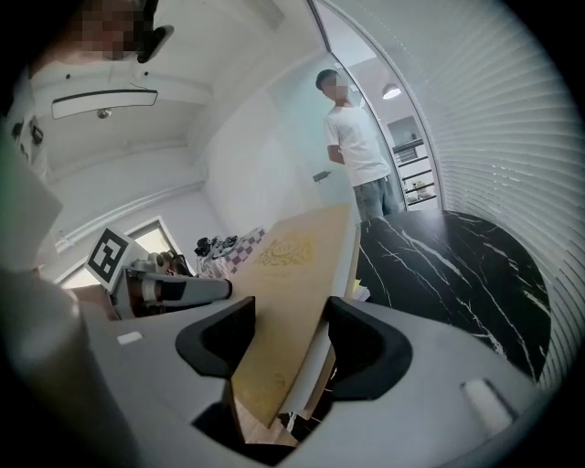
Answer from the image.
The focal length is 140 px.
The surface at [343, 308] is at a depth of 0.07 m.
Seen from the camera, the surface at [332, 248] lies at a depth of 0.11 m.
In the real scene, the surface at [223, 163] and the surface at [332, 248] are separated by 2.66 m, point to point.
